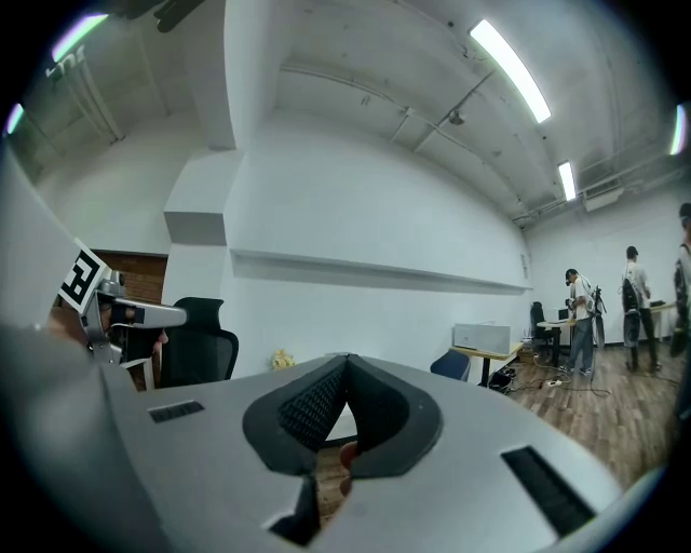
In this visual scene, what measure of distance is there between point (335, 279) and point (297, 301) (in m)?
0.33

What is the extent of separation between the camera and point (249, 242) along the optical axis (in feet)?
3.00

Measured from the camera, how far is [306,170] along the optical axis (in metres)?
1.14

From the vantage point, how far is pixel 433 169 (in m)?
1.77

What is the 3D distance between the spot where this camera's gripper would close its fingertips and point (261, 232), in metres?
1.05

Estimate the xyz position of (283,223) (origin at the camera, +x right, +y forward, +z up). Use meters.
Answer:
(-0.418, 1.008, 0.350)

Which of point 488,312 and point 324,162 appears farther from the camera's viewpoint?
point 488,312

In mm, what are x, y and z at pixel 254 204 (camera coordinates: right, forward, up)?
(-624, 964, 482)

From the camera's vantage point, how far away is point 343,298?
1.22 meters

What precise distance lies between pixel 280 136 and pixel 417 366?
2426 millimetres

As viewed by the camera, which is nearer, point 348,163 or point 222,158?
point 222,158

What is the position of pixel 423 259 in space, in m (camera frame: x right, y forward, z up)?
(0.674, 1.346, 0.143)

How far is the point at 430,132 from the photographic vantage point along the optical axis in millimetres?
1370

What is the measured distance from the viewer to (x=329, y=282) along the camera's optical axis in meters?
1.21

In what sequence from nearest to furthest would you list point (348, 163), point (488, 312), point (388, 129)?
point (348, 163) → point (388, 129) → point (488, 312)

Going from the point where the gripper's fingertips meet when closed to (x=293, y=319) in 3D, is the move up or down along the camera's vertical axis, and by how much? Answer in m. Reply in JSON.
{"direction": "down", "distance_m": 0.244}

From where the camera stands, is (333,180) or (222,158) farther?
(333,180)

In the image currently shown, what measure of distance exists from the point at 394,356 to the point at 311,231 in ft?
3.90

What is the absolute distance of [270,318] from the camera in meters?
1.02

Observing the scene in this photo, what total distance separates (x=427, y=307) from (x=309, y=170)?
160.5 cm

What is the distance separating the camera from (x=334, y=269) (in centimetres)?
123.6

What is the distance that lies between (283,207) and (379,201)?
789 mm

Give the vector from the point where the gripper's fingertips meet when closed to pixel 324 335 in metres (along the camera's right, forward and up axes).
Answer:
(-0.153, 1.013, -0.371)

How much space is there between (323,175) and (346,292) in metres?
0.95

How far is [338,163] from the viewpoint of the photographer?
126.0cm

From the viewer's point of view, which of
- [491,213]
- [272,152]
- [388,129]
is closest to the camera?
[272,152]

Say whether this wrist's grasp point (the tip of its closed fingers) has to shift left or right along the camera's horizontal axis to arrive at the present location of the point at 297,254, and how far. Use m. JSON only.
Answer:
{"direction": "left", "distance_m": 0.305}
